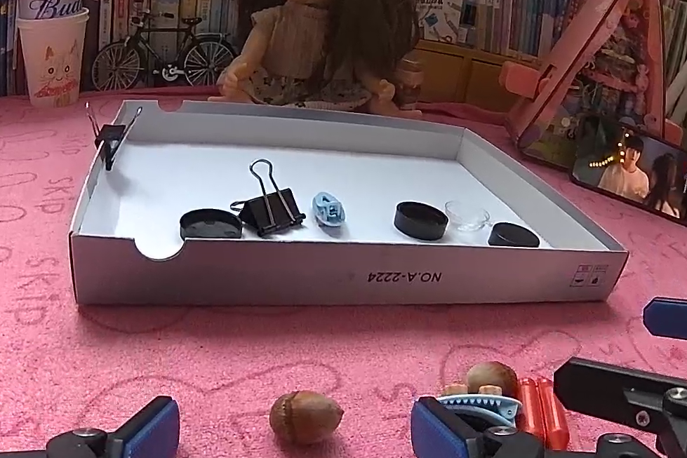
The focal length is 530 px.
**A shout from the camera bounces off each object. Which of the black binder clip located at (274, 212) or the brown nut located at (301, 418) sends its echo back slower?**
the black binder clip

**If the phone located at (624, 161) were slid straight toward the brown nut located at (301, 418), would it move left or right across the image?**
left

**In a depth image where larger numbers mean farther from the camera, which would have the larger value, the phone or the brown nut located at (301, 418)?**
the phone

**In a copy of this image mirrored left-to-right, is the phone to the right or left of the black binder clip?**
left

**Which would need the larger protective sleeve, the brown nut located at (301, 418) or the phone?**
the phone

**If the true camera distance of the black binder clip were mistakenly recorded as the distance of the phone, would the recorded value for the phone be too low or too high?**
too low

